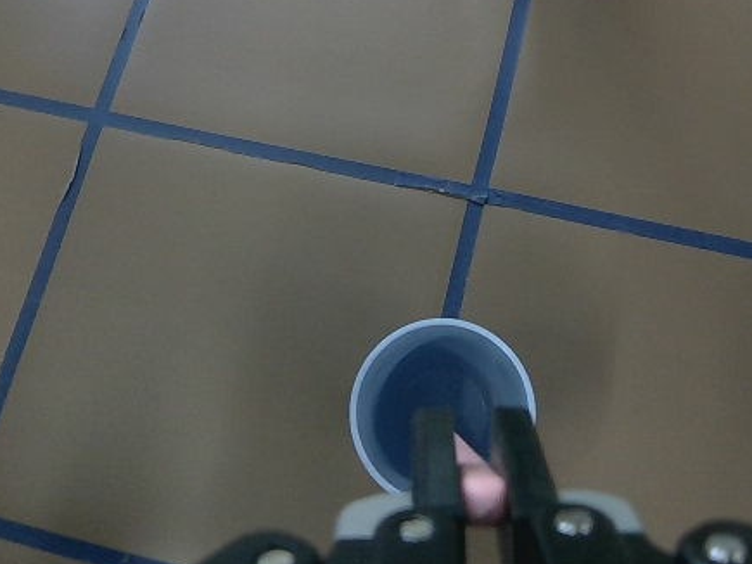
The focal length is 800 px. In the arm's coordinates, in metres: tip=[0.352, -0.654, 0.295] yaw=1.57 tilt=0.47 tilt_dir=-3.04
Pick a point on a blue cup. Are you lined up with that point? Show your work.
Blue cup: pixel (448, 364)
Where the gripper would land: (467, 474)
Offset right in the image ≈ -0.008 m
Offset up in the image ≈ 0.055 m
Image right, in the arm's axes = (cos(yaw), sin(yaw)) = (cos(1.57), sin(1.57)) = (0.001, 1.000)
Image up, in the arm's axes = (-sin(yaw), cos(yaw)) = (-1.000, 0.001)
Move = offset right × image right + offset up × image up = -0.008 × (0.001, 1.000) + 0.055 × (-1.000, 0.001) = (-0.055, -0.008) m
Goal = tip + move = (0.352, -0.654) + (-0.055, -0.008) = (0.297, -0.662) m
Distance to move = √((-0.055)² + (-0.008)²) = 0.056 m
Lined up (within 0.02 m)? 0.056 ≥ 0.02, so no
